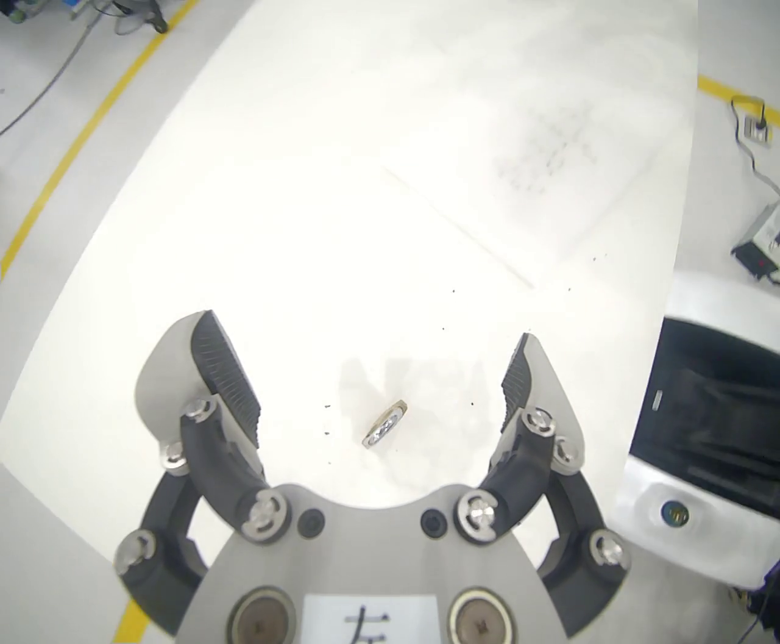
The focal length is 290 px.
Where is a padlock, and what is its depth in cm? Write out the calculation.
Position in the image: (384, 423)
Opposite edges: (363, 445), (405, 403)
Size in the image = sqrt((405 - 363)^2 + (445 - 403)^2) = 59 px
Physical size: about 5.0 cm
Depth = focal length * physical size / size in the image = 290 * 5.0 / 59 = 24.6 cm
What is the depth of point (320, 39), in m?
0.351
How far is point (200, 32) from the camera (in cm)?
137.5
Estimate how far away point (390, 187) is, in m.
0.300
